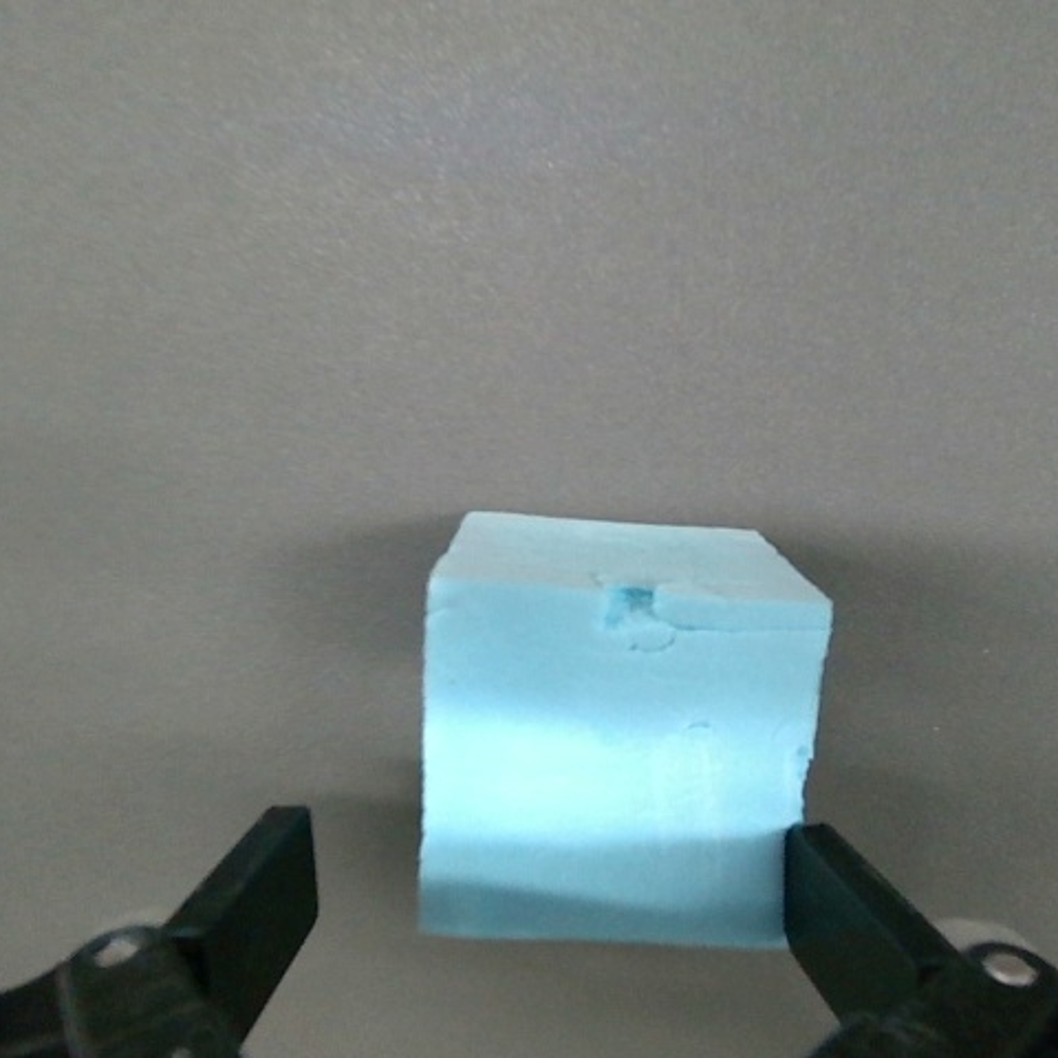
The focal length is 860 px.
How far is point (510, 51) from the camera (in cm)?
16.2
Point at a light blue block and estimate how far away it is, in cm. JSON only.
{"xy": [622, 673], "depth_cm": 13.2}
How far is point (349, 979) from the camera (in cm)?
19.8
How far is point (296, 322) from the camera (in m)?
0.171
